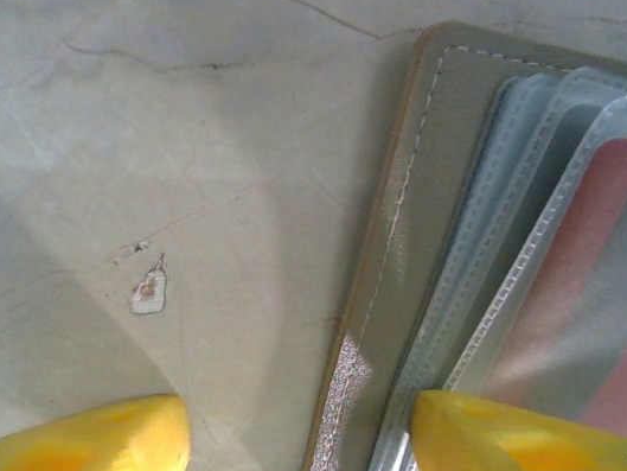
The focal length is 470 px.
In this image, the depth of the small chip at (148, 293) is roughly 77 mm.
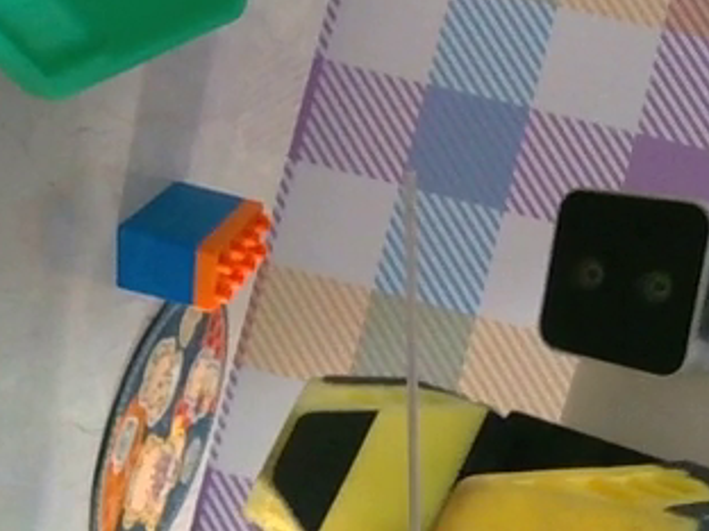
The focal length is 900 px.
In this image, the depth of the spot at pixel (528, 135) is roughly 729 mm.
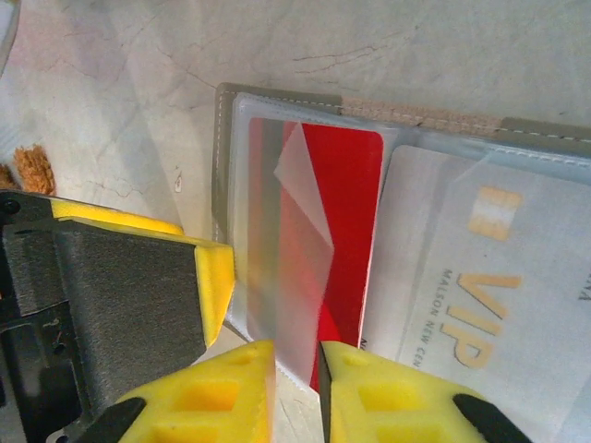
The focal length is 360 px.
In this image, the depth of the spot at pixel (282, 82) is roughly 130 mm.
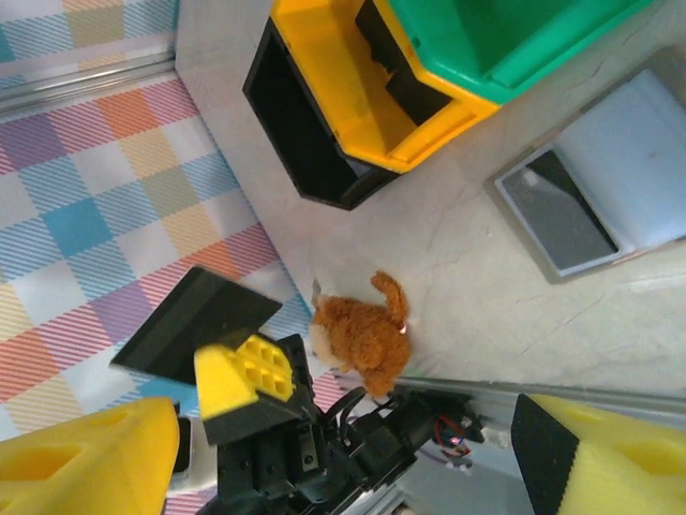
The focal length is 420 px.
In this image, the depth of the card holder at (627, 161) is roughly 258 mm.
